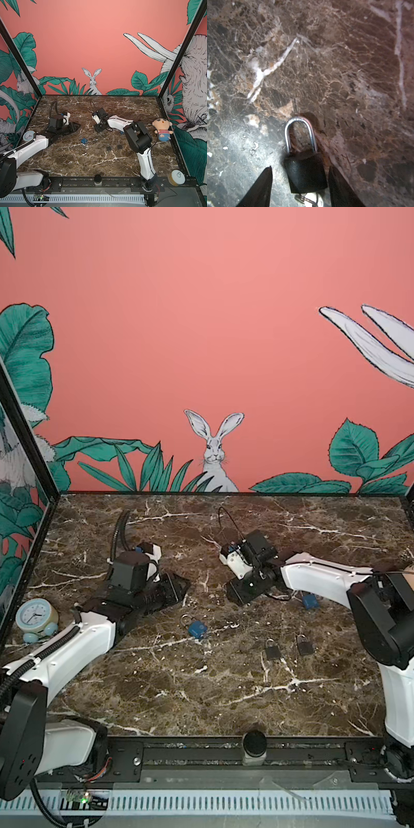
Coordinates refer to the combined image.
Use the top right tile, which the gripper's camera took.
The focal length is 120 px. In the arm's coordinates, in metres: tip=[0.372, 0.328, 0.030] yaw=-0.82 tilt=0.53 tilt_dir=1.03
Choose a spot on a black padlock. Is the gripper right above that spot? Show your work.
Black padlock: at (305, 172)
Where the gripper would land: (298, 173)
Offset right in the picture ≈ 0.006 m
Offset up in the picture ≈ 0.002 m
Picture right, in the arm's axes = (cos(yaw), sin(yaw)) = (cos(-0.82), sin(-0.82)) = (0.682, -0.731)
Picture up, in the arm's axes = (-sin(yaw), cos(yaw)) = (0.731, 0.682)
Move = offset right × picture right + offset up × picture up = 0.006 × (0.682, -0.731) + 0.002 × (0.731, 0.682) = (0.006, -0.003) m
Goal = tip + move = (0.372, 0.328) + (0.006, -0.003) = (0.378, 0.325) m
Length of the move = √(0.006² + (-0.003)²) = 0.007 m
Lined up (within 0.02 m)? 0.007 < 0.02, so yes
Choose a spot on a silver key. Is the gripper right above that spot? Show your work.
Silver key: at (311, 199)
Where the gripper would land: (298, 173)
Offset right in the picture ≈ 0.009 m
Offset up in the picture ≈ -0.028 m
Picture right, in the arm's axes = (cos(yaw), sin(yaw)) = (cos(-0.82), sin(-0.82)) = (0.682, -0.731)
Picture up, in the arm's axes = (-sin(yaw), cos(yaw)) = (0.731, 0.682)
Move = offset right × picture right + offset up × picture up = 0.009 × (0.682, -0.731) + (-0.028) × (0.731, 0.682) = (-0.014, -0.026) m
Goal = tip + move = (0.372, 0.328) + (-0.014, -0.026) = (0.358, 0.302) m
Length of the move = √((-0.014)² + (-0.026)²) = 0.030 m
Lined up (within 0.02 m)? 0.030 ≥ 0.02, so no
